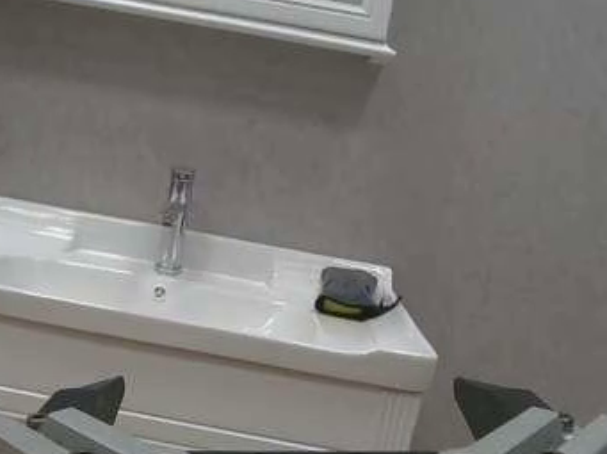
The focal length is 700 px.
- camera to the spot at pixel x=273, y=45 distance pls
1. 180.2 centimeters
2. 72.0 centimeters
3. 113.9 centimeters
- 3. 113.9 centimeters
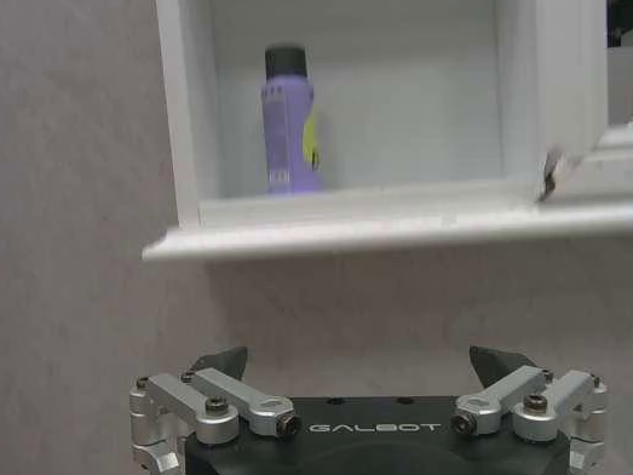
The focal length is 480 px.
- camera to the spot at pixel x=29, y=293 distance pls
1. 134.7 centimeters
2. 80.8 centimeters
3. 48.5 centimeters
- 3. 48.5 centimeters
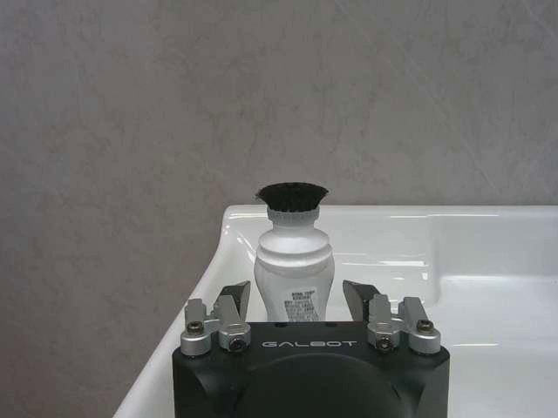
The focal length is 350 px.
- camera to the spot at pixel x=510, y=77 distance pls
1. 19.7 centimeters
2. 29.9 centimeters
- 2. 29.9 centimeters
